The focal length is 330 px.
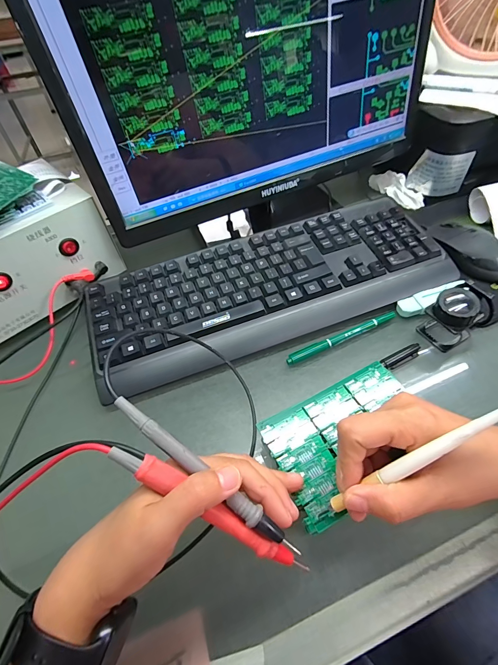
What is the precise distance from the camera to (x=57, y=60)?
29.0 cm

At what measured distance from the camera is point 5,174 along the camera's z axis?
371 millimetres

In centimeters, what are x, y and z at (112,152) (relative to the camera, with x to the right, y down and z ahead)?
(-14.5, -19.0, 34.8)

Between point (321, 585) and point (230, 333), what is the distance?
235 mm

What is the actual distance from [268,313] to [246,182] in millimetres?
180

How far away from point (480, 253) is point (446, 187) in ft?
0.509

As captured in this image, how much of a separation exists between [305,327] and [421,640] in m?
0.424

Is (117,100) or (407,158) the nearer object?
(117,100)

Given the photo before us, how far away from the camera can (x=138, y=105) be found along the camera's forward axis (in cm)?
33.2

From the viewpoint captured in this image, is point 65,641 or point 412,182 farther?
point 412,182

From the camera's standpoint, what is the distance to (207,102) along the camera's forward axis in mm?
355

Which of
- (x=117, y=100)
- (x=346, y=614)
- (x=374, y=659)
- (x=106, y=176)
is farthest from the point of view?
(x=374, y=659)

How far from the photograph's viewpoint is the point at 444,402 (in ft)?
1.072

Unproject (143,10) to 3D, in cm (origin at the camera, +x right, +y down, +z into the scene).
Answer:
(-9.4, -28.7, 29.3)

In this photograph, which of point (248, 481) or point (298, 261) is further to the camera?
point (298, 261)

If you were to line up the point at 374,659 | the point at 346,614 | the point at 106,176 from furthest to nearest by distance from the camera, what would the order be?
1. the point at 374,659
2. the point at 106,176
3. the point at 346,614

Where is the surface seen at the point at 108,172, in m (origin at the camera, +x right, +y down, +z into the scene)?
(-0.153, -0.174, 0.358)

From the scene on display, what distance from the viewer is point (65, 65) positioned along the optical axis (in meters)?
0.294

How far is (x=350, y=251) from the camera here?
16.37 inches

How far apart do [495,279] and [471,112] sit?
0.751 feet

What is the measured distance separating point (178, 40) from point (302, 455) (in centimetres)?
39.6

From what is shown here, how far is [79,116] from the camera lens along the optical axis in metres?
0.319

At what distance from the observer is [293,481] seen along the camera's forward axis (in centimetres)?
23.9
